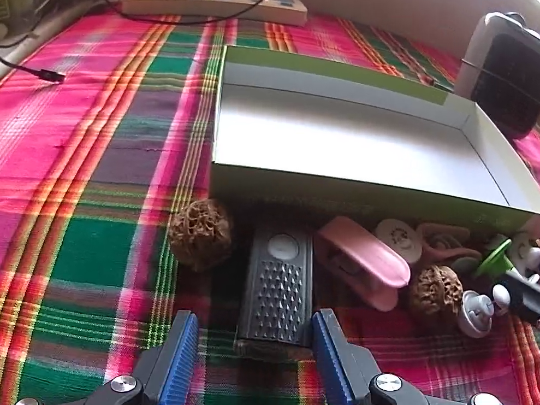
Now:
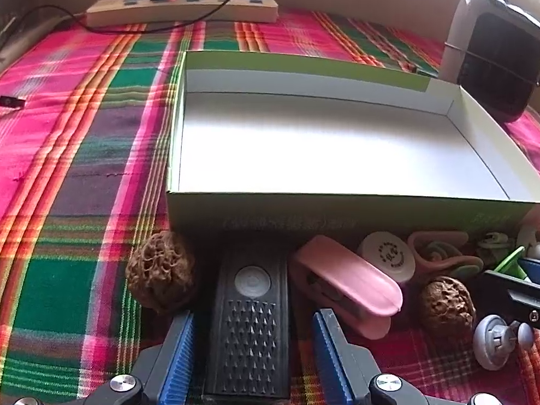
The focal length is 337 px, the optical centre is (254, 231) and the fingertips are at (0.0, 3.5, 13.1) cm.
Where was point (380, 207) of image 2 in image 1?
[396, 198]
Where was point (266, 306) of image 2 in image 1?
[294, 268]
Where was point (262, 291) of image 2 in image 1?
[291, 255]
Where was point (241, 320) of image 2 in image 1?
[273, 278]
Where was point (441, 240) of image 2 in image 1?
[446, 233]
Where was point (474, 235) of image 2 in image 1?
[477, 233]
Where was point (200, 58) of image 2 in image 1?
[238, 53]
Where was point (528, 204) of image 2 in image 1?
[527, 213]
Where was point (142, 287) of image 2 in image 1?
[186, 242]
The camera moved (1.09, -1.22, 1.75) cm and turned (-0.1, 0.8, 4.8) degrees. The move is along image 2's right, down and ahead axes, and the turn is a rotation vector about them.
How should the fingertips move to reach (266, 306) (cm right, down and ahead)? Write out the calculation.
Same point in image 1: (294, 268)
Lens distortion: small
Corrected for the turn = (294, 268) rotated by (0.1, -0.8, -4.8) degrees = (292, 264)
Parallax in y = 264 − 306 = -42 px
Pixels from centre = 264 − 231 = 33 px
Depth = (focal length × move down − pixels from centre × move ahead) ÷ parallax = (337 × (-1.22) − 33 × 1.75) ÷ (-42) = (-411.14 − 57.75) ÷ (-42) = -468.89 ÷ (-42) = 11.2 cm
Right of the camera = (x − centre x) × depth ÷ focal length = (266 − 254) × 11.2 ÷ 337 = 0.4 cm
Down from the camera = (y − centre y) × depth ÷ focal length = (306 − 231) × 11.2 ÷ 337 = 2.5 cm
From the fingertips = (right, down, depth) − fingertips = (0.4, 2.5, 11.2) − (0.0, 3.5, 13.1) = (0.4, -1.0, -1.9) cm
Between the fingers? maybe
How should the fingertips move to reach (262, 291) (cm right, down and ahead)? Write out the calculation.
Same point in image 1: (291, 255)
Lens distortion: small
Corrected for the turn = (291, 255) rotated by (0.1, -0.8, -4.8) degrees = (288, 251)
Parallax in y = 251 − 291 = -40 px
Pixels from centre = 251 − 231 = 20 px
Depth = (focal length × move down − pixels from centre × move ahead) ÷ parallax = (337 × (-1.22) − 20 × 1.75) ÷ (-40) = (-411.14 − 35) ÷ (-40) = -446.14 ÷ (-40) = 11.2 cm
Right of the camera = (x − centre x) × depth ÷ focal length = (262 − 254) × 11.2 ÷ 337 = 0.3 cm
Down from the camera = (y − centre y) × depth ÷ focal length = (291 − 231) × 11.2 ÷ 337 = 2.0 cm
From the fingertips = (right, down, depth) − fingertips = (0.3, 2.0, 11.2) − (0.0, 3.5, 13.1) = (0.3, -1.5, -1.9) cm
Between the fingers? no
